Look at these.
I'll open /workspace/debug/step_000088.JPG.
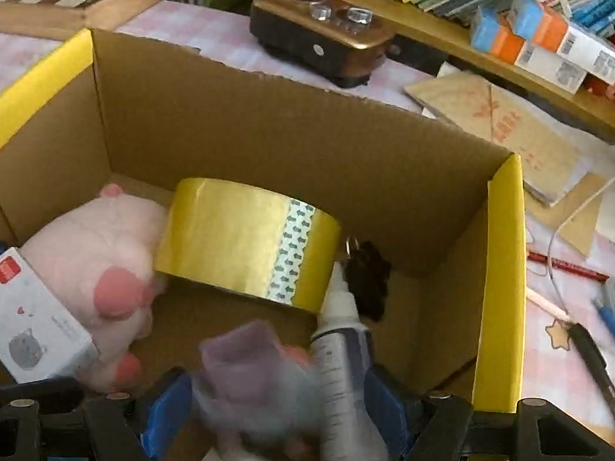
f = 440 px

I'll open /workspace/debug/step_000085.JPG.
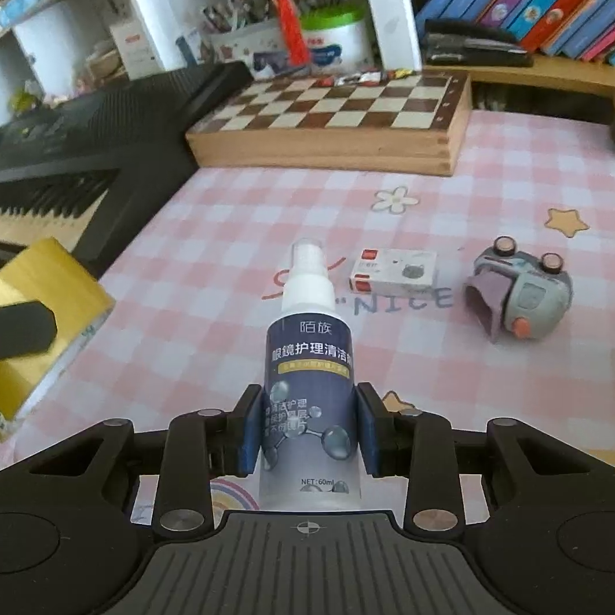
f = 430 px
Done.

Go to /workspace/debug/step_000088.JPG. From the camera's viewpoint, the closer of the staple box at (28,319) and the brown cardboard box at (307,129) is the staple box.
